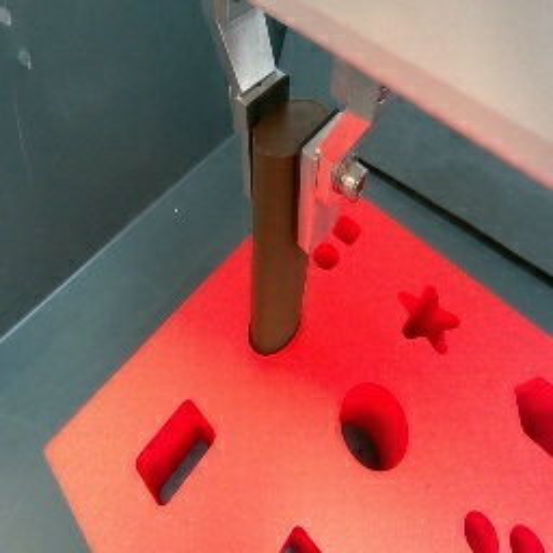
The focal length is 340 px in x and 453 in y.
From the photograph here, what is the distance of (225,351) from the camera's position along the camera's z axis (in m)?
0.192

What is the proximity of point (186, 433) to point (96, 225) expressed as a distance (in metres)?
0.165

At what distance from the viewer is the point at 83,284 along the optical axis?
0.272 meters

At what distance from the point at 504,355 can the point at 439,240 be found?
12.5cm

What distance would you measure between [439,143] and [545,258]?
114mm

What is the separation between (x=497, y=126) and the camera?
0.066 metres

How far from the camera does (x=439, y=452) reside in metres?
0.167

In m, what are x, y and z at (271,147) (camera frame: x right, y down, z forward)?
(0.000, -0.032, 0.113)

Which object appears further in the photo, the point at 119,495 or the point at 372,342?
the point at 372,342

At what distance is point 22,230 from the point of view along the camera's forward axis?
0.794ft

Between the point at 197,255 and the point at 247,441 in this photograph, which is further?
the point at 197,255

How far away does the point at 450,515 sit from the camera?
0.154 m

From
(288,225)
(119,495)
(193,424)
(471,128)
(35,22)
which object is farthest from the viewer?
(35,22)

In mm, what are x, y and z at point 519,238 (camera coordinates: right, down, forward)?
(214, -24, 286)

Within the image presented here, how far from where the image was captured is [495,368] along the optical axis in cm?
19.0

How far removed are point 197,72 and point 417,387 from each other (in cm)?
27.7

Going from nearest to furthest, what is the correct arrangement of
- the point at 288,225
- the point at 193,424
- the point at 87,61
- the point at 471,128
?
the point at 471,128 < the point at 288,225 < the point at 193,424 < the point at 87,61

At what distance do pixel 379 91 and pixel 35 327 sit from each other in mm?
271

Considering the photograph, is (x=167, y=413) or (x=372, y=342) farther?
(x=372, y=342)

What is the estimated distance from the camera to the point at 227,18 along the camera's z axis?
10.8 centimetres

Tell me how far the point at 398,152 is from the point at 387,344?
19.0cm

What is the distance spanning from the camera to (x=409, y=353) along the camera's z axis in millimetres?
193

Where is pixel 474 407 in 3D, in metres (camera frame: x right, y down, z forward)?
(0.109, 0.053, 0.179)
